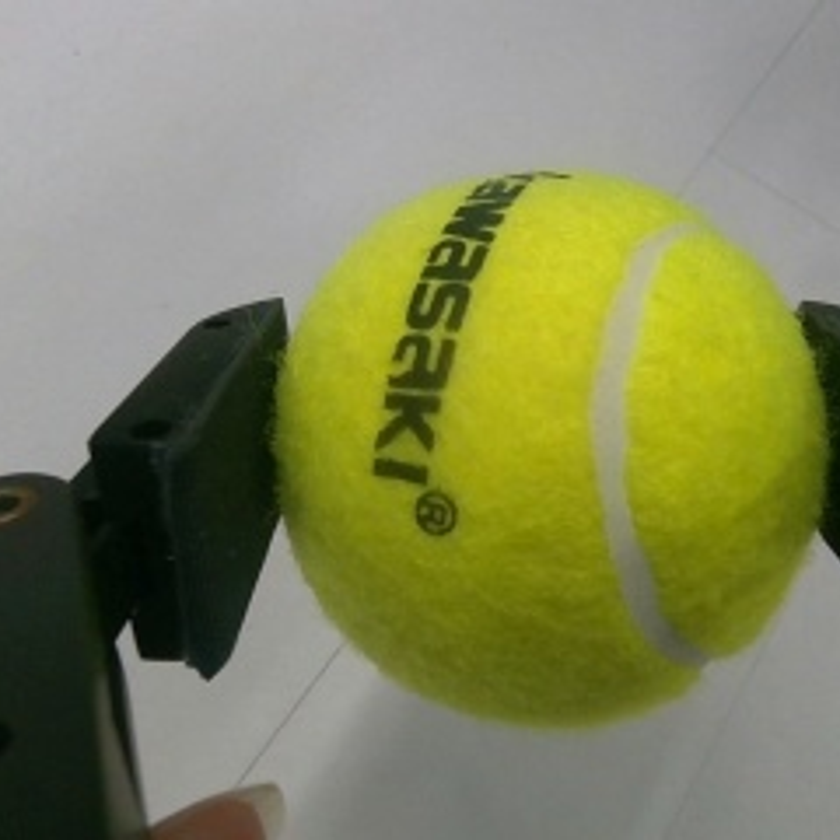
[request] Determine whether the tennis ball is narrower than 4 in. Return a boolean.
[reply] True
